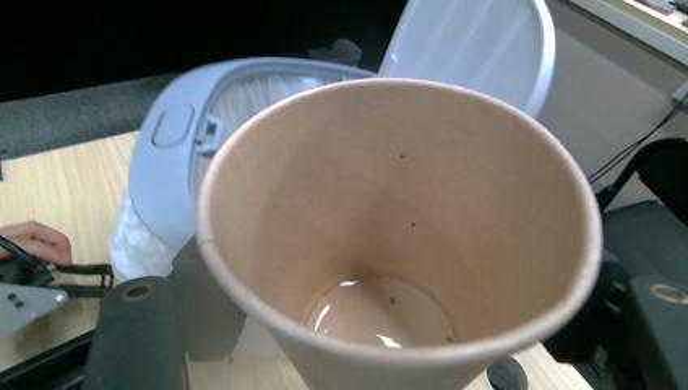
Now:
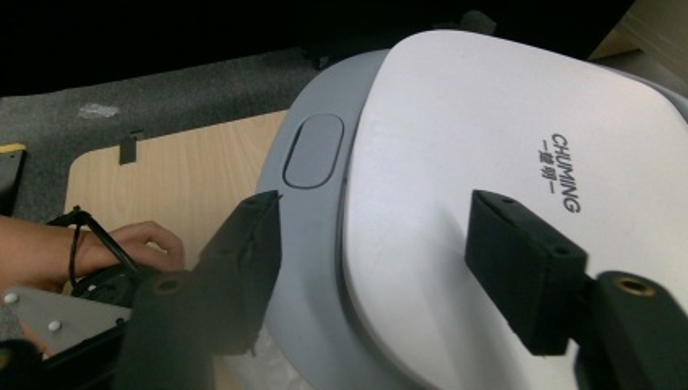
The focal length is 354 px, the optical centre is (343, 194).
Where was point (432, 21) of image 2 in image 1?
[307, 48]
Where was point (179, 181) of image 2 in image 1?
[57, 194]
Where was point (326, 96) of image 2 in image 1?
[182, 93]
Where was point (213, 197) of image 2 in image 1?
[96, 205]
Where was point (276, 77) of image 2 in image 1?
hidden
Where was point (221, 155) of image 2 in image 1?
[102, 167]
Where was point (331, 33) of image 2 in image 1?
[212, 58]
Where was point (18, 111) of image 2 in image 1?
out of view
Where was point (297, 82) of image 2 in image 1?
hidden
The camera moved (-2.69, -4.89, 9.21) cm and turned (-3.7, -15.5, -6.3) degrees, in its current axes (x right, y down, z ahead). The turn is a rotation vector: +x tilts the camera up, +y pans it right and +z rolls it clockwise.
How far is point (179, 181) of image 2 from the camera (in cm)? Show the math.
In image 1: (57, 194)
Lens distortion: small
Corrected for the turn = (57, 194) rotated by (3.7, 15.5, 6.3) degrees = (191, 151)
Parallax in y = 151 − 181 = -30 px
Pixels from centre = 151 − 194 = -43 px
Depth = (focal length × move down − pixels from centre × move ahead) / parallax = (354 × (-4.89) − (-43) × 9.21) / (-30) = (-1731.06 − (-396.03)) / (-30) = -1335.03 / (-30) = 44.5 cm
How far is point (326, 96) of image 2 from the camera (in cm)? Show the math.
In image 1: (182, 93)
Lens distortion: small
Corrected for the turn = (182, 93) rotated by (3.7, 15.5, 6.3) degrees = (297, 65)
Parallax in y = 65 − 96 = -31 px
Pixels from centre = 65 − 194 = -129 px
Depth = (focal length × move down − pixels from centre × move ahead) / parallax = (354 × (-4.89) − (-129) × 9.21) / (-31) = (-1731.06 − (-1188.09)) / (-31) = -542.97 / (-31) = 17.5 cm
